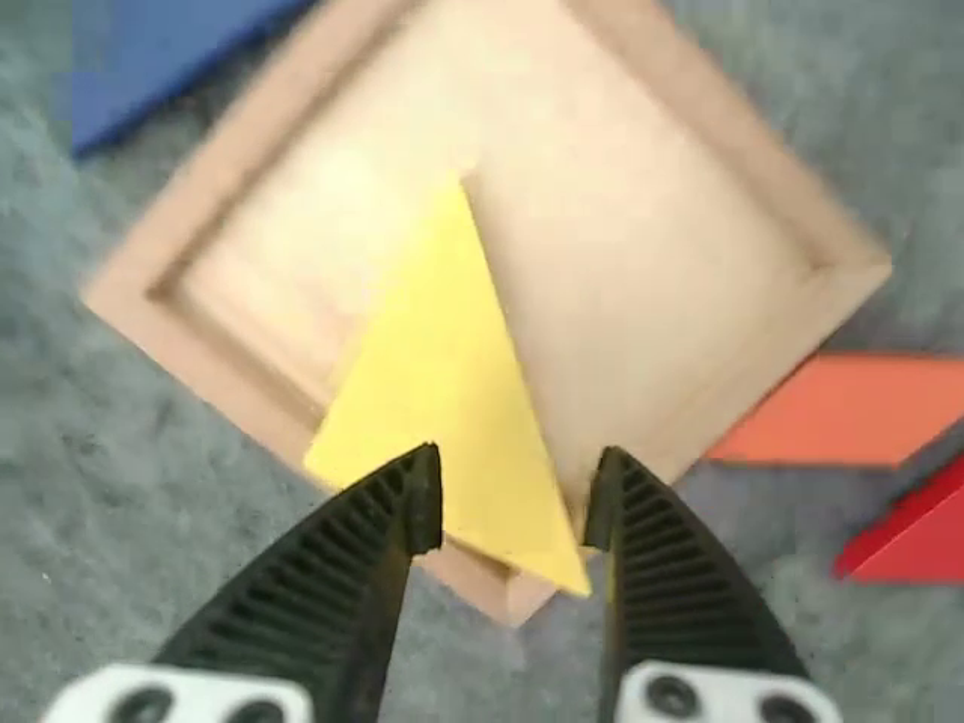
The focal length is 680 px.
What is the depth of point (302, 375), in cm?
15.0
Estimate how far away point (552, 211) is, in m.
0.144
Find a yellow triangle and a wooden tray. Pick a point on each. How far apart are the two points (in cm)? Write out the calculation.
Yellow triangle: at (437, 372), depth ≈ 13.8 cm
Wooden tray: at (671, 259), depth ≈ 14.8 cm
Gap across the image ≈ 5.6 cm
Depth gap = 14.8 - 13.8 = 1.0 cm
Distance = √(gap across the image² + depth gap²) = √(5.6² + 1.0²) = 5.7 cm
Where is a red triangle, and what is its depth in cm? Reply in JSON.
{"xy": [915, 546], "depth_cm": 15.9}
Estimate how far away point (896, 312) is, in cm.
15.6
